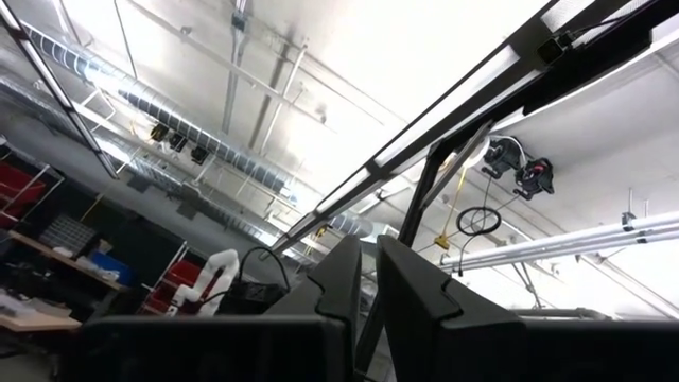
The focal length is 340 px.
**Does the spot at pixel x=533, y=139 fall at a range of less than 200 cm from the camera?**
no

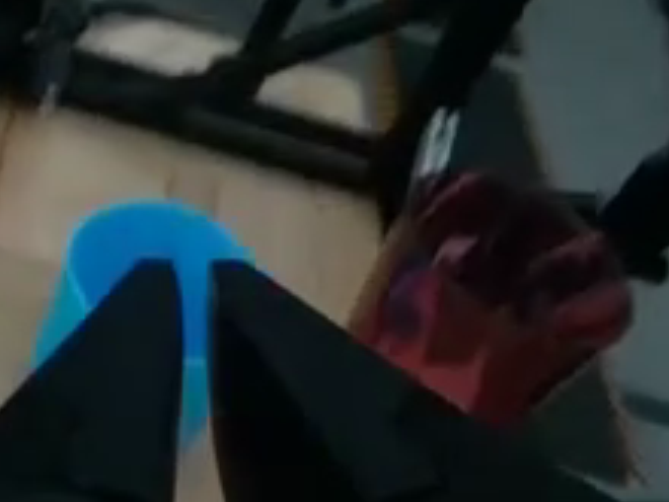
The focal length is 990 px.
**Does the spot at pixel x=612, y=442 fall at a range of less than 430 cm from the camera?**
yes

